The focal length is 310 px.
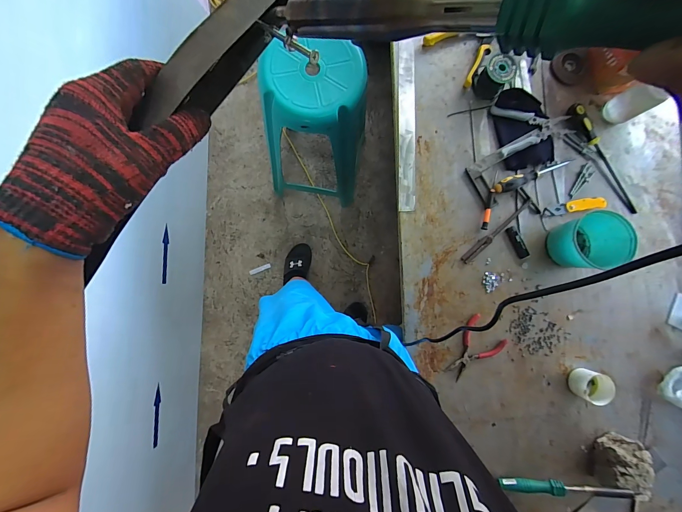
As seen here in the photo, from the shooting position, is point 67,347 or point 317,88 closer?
point 67,347

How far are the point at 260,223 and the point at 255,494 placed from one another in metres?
1.341

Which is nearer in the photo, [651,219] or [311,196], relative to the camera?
[651,219]

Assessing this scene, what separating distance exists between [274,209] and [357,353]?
3.838ft

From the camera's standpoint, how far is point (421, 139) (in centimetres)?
74.5

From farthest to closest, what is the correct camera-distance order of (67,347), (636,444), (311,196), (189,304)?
(311,196), (189,304), (636,444), (67,347)

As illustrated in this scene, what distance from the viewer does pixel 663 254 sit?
0.173 meters

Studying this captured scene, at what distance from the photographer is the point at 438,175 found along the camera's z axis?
2.441 ft

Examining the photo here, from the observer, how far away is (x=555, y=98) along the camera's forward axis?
764 millimetres

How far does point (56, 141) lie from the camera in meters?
0.186

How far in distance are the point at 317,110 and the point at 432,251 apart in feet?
1.527

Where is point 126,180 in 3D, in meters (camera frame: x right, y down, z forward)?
(-0.141, -0.049, 0.204)

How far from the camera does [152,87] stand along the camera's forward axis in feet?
0.773

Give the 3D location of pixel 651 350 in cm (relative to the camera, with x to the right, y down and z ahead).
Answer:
(75.7, 22.9, 75.7)

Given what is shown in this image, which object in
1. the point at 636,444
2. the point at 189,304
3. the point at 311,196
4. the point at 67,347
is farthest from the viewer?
the point at 311,196

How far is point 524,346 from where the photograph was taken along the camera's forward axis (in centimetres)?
73.0

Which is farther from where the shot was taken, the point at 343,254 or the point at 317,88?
the point at 343,254

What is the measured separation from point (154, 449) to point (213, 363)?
14.58 inches

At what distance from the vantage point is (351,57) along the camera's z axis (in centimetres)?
79.9

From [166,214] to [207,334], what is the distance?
572 mm

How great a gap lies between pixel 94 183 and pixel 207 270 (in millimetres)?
1356

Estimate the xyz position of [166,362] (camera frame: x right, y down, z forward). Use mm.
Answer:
(-668, 408, 1191)

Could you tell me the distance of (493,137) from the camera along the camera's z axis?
745mm
